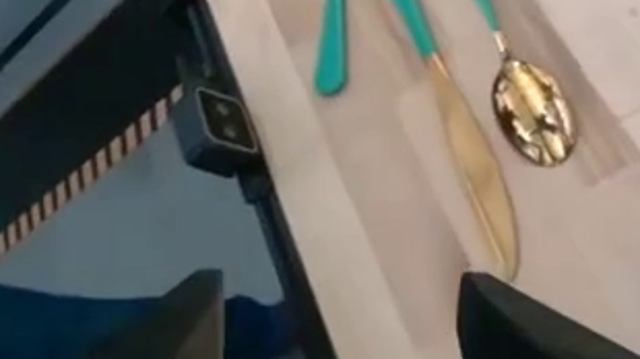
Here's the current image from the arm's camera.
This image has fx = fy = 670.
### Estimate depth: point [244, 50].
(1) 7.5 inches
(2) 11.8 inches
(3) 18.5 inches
3

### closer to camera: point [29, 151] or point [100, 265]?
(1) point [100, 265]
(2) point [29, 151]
1

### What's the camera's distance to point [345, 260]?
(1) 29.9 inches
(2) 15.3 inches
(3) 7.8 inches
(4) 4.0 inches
2

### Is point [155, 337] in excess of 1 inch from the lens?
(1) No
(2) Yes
2

